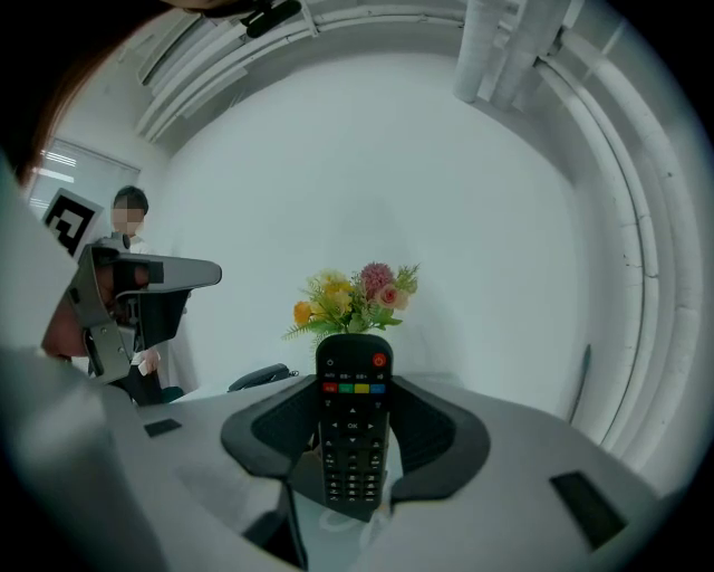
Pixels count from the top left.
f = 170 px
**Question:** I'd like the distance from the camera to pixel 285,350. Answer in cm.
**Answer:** 55.8 centimetres.

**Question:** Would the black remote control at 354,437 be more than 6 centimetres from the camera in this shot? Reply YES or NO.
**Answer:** YES.

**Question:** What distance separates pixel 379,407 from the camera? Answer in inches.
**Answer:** 3.7 inches.

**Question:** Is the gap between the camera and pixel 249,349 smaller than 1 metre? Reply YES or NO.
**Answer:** YES.

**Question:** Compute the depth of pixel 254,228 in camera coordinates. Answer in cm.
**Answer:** 60.7 centimetres.

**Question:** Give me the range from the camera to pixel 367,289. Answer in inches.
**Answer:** 11.9 inches.

